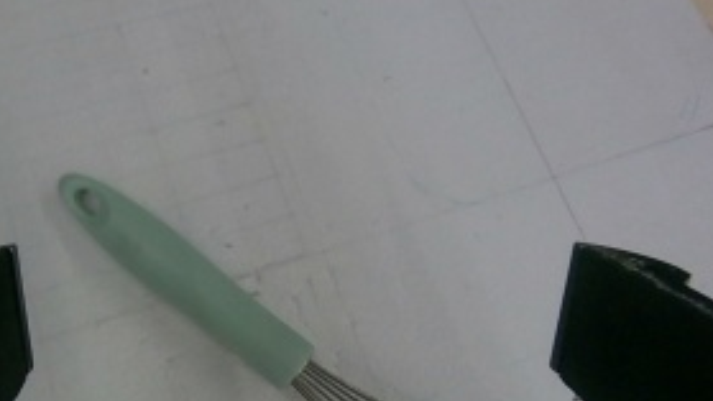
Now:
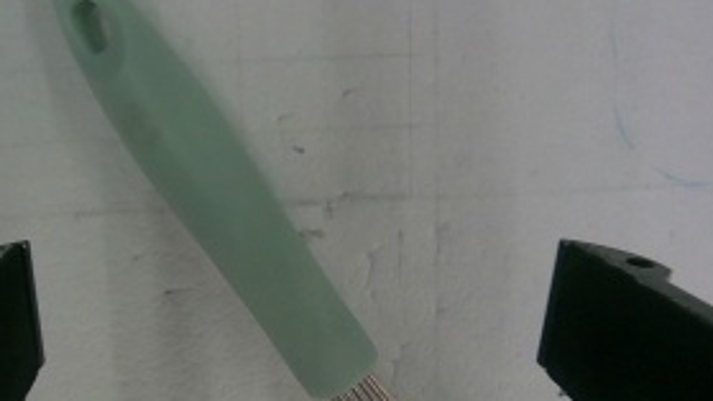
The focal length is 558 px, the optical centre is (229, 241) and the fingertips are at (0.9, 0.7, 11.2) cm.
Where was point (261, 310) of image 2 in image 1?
[232, 342]
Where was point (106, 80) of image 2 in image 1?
[101, 227]
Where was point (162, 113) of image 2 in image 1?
[139, 236]
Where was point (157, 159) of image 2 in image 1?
[142, 264]
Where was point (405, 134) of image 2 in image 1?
[289, 219]
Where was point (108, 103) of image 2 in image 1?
[105, 240]
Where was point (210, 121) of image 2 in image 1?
[169, 234]
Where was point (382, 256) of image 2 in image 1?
[302, 297]
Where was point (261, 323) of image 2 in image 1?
[230, 348]
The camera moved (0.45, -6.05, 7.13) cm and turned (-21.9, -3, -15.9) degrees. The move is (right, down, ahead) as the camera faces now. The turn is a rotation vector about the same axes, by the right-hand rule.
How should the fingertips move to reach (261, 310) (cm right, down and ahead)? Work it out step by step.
Same point in image 1: (232, 342)
Lens distortion: small
Corrected for the turn = (232, 342) rotated by (21.9, 3, 15.9) degrees = (263, 130)
Shift in y = 130 - 310 = -180 px
Pixels from centre = 130 - 241 = -111 px
Depth = (focal length * move down - pixels from centre * move ahead) / shift = (558 * (-6.05) - (-111) * 7.13) / (-180) = (-3375.9 - (-791.43)) / (-180) = -2584.47 / (-180) = 14.4 cm
Right of the camera = (x - centre x) * depth / focal length = (261 - 229) * 14.4 / 558 = 0.8 cm
Down from the camera = (y - centre y) * depth / focal length = (310 - 241) * 14.4 / 558 = 1.8 cm
Offset = (right, down, depth) - fingertips = (0.8, 1.8, 14.4) - (0.9, 0.7, 11.2) = (-0.1, 1.1, 3.2) cm
Between the fingers? no
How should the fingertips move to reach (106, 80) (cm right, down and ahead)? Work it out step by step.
Same point in image 1: (101, 227)
Lens distortion: small
Corrected for the turn = (101, 227) rotated by (21.9, 3, 15.9) degrees = (161, -31)
Shift in y = -31 - 80 = -111 px
Pixels from centre = -31 - 241 = -272 px
Depth = (focal length * move down - pixels from centre * move ahead) / shift = (558 * (-6.05) - (-272) * 7.13) / (-111) = (-3375.9 - (-1939.36)) / (-111) = -1436.54 / (-111) = 12.9 cm
Right of the camera = (x - centre x) * depth / focal length = (106 - 229) * 12.9 / 558 = -2.8 cm
Down from the camera = (y - centre y) * depth / focal length = (80 - 241) * 12.9 / 558 = -3.7 cm
Offset = (right, down, depth) - fingertips = (-2.8, -3.7, 12.9) - (0.9, 0.7, 11.2) = (-3.7, -4.4, 1.7) cm
Between the fingers? no
